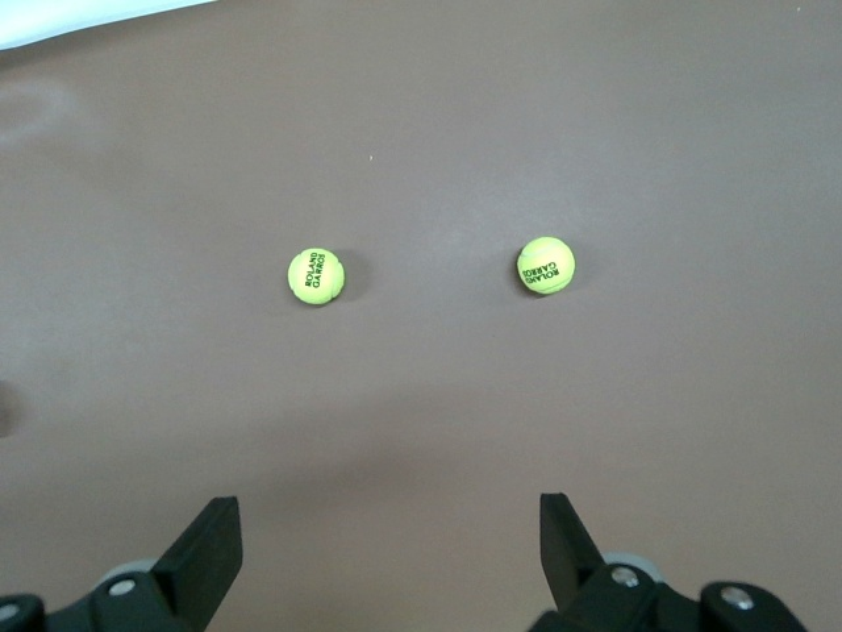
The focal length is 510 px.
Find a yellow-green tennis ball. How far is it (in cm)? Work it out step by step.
Location: (317, 273)
Opposite edges: (297, 257), (335, 295)
Apparent span = √((335 − 297)² + (295 − 257)²) = 54 px
Physical span ≈ 6.5 cm
Depth = focal length × physical span / apparent span = 510 × 6.5 / 54 = 61.4 cm
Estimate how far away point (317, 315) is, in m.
0.67
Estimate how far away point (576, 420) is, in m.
0.66
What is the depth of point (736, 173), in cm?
64.9
